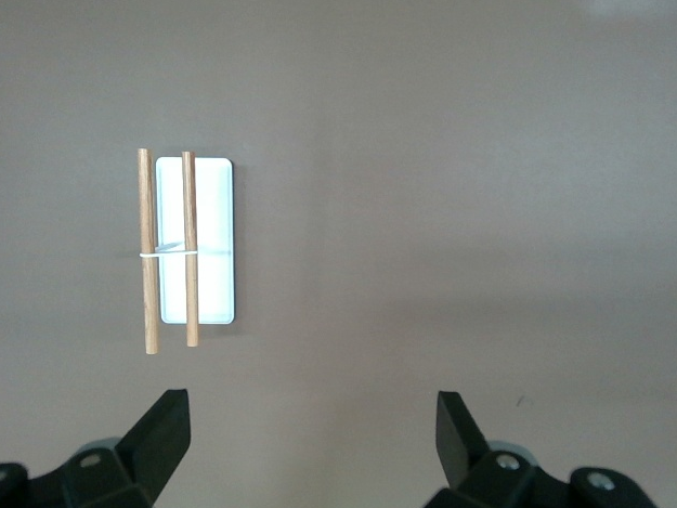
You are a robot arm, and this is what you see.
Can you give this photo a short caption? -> Two wooden sticks and a white rectangular object
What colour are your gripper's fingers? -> They are black.
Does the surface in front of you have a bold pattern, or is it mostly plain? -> It is mostly plain, with soft shadows and a small dark mark on the right.
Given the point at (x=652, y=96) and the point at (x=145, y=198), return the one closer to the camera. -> The point at (x=145, y=198).
